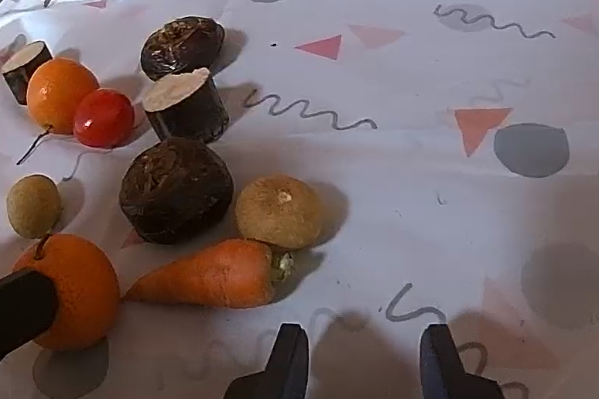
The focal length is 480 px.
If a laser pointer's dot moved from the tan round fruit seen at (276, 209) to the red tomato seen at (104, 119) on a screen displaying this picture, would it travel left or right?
left
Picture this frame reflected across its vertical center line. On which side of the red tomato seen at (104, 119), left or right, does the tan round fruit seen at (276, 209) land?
left
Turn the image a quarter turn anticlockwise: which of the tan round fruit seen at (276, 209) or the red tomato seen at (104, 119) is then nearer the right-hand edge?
the tan round fruit
